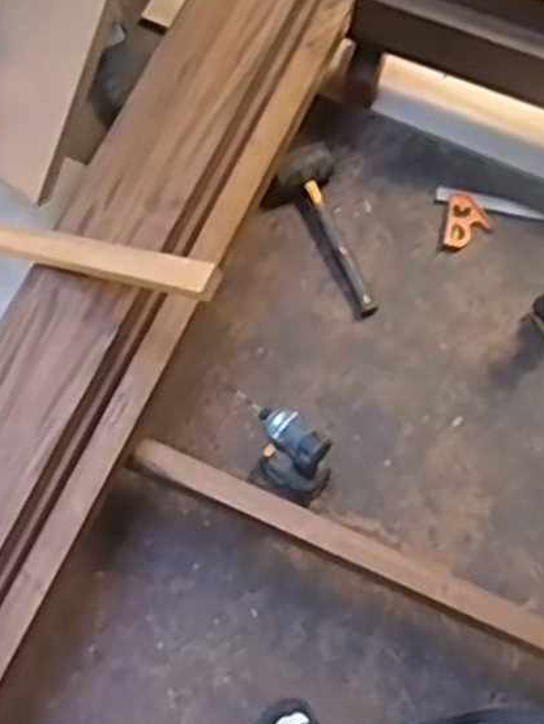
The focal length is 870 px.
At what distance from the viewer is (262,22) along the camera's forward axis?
1.508 m

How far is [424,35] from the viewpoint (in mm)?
1723

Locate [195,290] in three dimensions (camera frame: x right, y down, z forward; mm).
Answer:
(-104, -93, 1184)

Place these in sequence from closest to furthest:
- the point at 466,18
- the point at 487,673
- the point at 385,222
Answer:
the point at 487,673, the point at 466,18, the point at 385,222

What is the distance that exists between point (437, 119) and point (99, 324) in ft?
3.253

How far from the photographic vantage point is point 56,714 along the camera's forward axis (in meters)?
1.414

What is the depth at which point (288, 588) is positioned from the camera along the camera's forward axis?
58.99 inches

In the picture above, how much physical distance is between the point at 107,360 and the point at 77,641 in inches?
20.33

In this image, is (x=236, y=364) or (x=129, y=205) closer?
(x=129, y=205)

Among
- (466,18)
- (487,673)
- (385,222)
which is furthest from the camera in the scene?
(385,222)

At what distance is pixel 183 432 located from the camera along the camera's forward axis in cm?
162.1

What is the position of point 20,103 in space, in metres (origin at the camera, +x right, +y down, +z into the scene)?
(-0.425, -0.430, 1.522)

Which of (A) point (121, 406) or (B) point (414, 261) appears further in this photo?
(B) point (414, 261)

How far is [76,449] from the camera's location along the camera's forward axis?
1.280m

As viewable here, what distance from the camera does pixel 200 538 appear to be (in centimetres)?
152.1

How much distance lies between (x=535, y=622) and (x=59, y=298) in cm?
87.7

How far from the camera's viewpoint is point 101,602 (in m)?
1.484

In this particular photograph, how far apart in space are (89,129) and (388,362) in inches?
30.37

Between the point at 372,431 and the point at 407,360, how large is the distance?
5.81 inches

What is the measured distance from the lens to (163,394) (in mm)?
1620

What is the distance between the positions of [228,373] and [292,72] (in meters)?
0.539

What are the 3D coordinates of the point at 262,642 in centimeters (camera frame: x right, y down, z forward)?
(-1.6, 48.5, 145.3)

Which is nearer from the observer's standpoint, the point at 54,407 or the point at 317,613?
the point at 54,407
